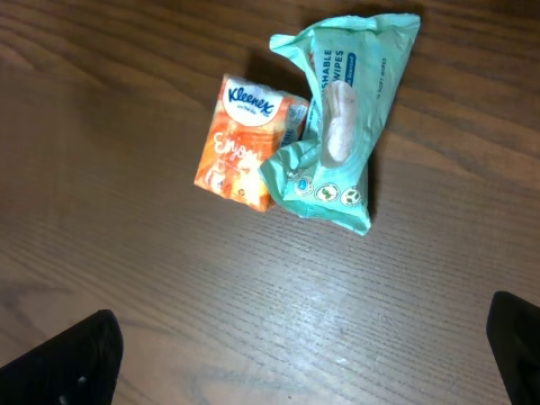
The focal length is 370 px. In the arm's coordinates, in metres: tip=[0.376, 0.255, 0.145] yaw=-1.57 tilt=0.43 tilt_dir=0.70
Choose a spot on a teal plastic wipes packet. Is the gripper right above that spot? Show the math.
Teal plastic wipes packet: at (350, 51)
Where the gripper would land: (358, 235)
Error right in the image: about -0.004 m
Error up in the image: about 0.103 m
Image right, in the arm's axes = (cos(yaw), sin(yaw)) = (cos(-1.57), sin(-1.57)) = (0.001, -1.000)
Image up, in the arm's axes = (-sin(yaw), cos(yaw)) = (1.000, 0.001)
Move = error right * image right + error up * image up = -0.004 * (0.001, -1.000) + 0.103 * (1.000, 0.001) = (0.103, 0.004) m
New position = tip + move = (0.376, 0.255) + (0.103, 0.004) = (0.479, 0.259) m
Length of the move = sqrt(0.103^2 + 0.004^2) = 0.103 m
Lined up (within 0.02 m)? 0.103 >= 0.02, so no
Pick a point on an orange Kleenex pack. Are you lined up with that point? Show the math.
Orange Kleenex pack: at (258, 119)
Where the gripper would land: (358, 235)
Error right in the image: about -0.057 m
Error up in the image: about 0.069 m
Image right, in the arm's axes = (cos(yaw), sin(yaw)) = (cos(-1.57), sin(-1.57)) = (0.001, -1.000)
Image up, in the arm's axes = (-sin(yaw), cos(yaw)) = (1.000, 0.001)
Move = error right * image right + error up * image up = -0.057 * (0.001, -1.000) + 0.069 * (1.000, 0.001) = (0.069, 0.057) m
New position = tip + move = (0.376, 0.255) + (0.069, 0.057) = (0.445, 0.312) m
Length of the move = sqrt(0.069^2 + 0.057^2) = 0.089 m
Lined up (within 0.02 m)? 0.089 >= 0.02, so no
